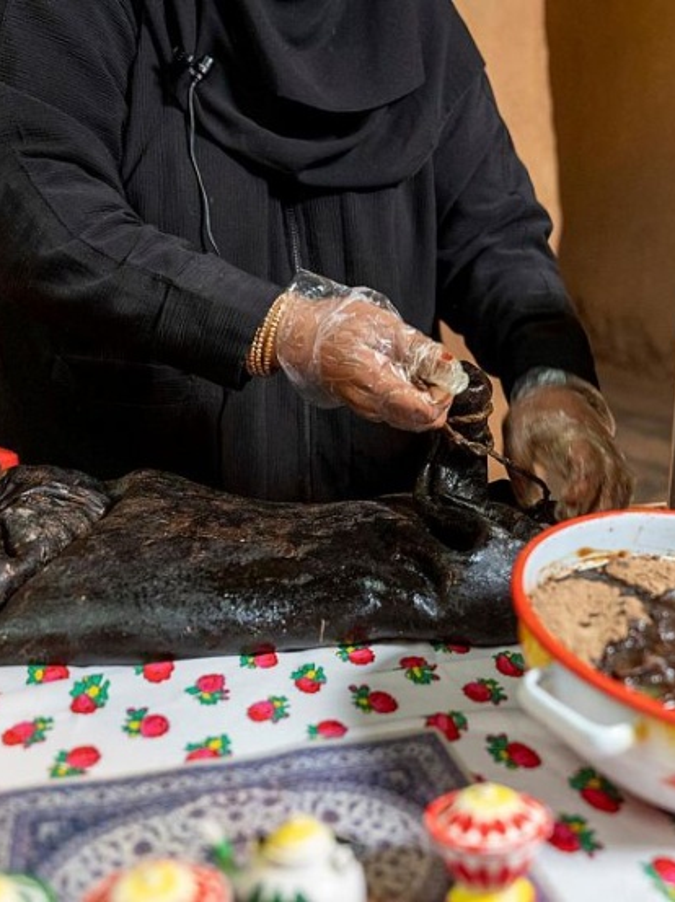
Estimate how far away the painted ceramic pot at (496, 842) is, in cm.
46.2
